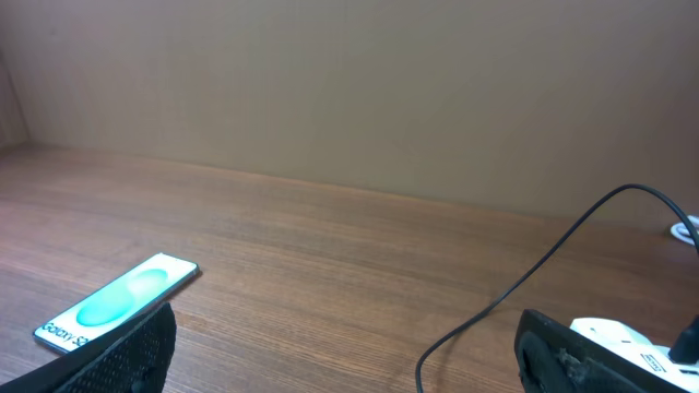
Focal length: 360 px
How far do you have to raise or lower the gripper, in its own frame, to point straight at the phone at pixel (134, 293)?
0.174 m down
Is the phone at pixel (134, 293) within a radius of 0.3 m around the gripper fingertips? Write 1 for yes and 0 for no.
0
